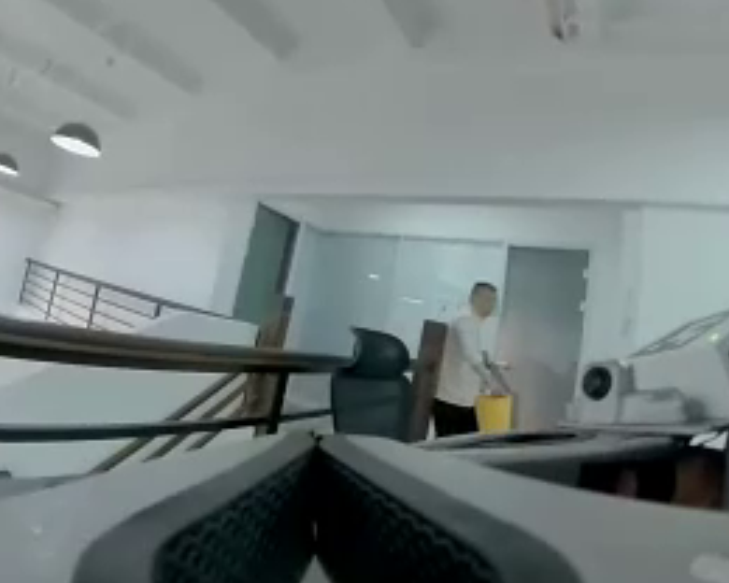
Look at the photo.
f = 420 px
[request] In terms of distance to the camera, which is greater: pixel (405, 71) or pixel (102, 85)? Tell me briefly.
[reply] Looking at pixel (405, 71) and pixel (102, 85), the one further back is pixel (102, 85).
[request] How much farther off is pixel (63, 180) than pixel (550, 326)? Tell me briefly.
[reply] Pixel (63, 180) is farther from the camera than pixel (550, 326) by 4.4 ft.
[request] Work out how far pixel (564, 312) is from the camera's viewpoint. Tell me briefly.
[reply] The range from the camera to pixel (564, 312) is 14.0 ft.
